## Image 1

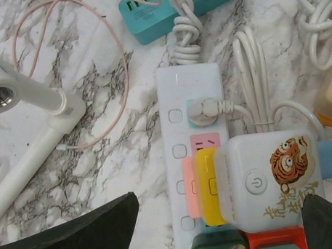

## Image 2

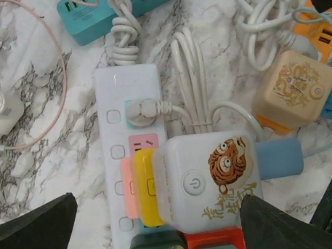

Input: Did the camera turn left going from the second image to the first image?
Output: yes
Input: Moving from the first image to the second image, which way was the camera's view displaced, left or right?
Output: right
